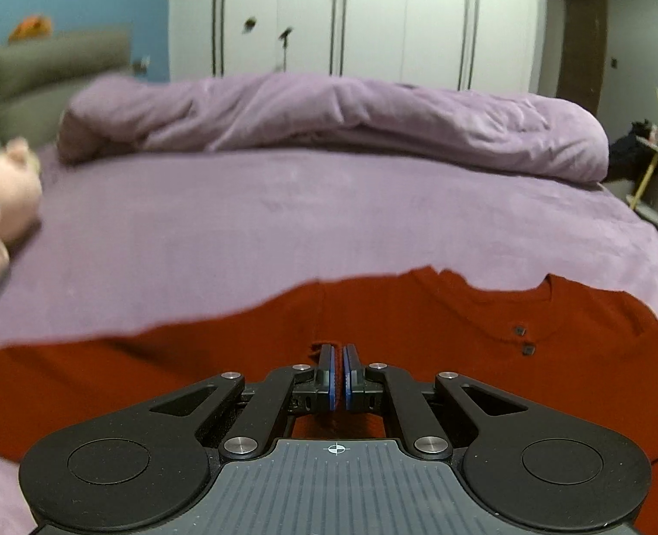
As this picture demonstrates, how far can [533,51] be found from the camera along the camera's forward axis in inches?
52.93

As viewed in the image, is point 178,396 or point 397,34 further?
point 397,34

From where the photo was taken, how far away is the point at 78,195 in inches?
20.28

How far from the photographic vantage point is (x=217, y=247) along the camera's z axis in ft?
1.169

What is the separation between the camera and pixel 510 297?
0.282 meters

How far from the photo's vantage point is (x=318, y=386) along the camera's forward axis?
103mm

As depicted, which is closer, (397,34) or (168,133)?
(168,133)

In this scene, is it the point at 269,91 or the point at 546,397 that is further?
the point at 269,91

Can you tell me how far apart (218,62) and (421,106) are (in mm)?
1767

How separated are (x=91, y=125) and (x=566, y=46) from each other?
410.8 centimetres

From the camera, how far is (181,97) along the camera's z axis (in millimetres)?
682

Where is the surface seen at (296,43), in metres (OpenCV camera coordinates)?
(-0.204, -1.360, 1.619)

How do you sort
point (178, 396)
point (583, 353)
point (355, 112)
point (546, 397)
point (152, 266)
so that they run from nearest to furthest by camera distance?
point (178, 396), point (546, 397), point (583, 353), point (152, 266), point (355, 112)

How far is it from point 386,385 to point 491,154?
680 mm

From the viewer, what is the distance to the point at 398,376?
0.100m

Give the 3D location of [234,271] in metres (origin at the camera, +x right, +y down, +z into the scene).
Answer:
(-0.097, 0.004, 0.321)

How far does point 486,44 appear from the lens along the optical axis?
1415 mm

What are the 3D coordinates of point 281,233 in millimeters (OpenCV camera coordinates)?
(-57, -41, 384)

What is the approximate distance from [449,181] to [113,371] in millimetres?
571

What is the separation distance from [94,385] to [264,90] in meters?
0.703

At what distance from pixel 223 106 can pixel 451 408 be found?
0.782 meters

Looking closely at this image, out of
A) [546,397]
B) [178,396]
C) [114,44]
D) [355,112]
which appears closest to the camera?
[178,396]

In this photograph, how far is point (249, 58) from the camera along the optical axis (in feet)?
5.574
